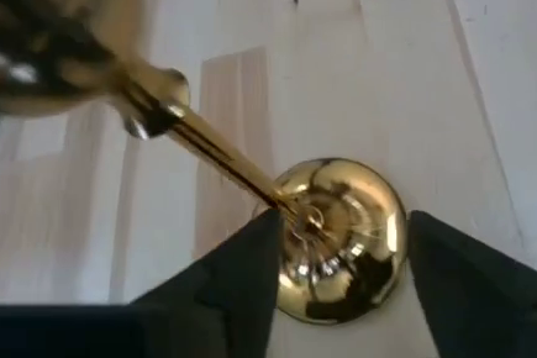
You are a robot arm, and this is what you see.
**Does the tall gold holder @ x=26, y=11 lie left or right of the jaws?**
left

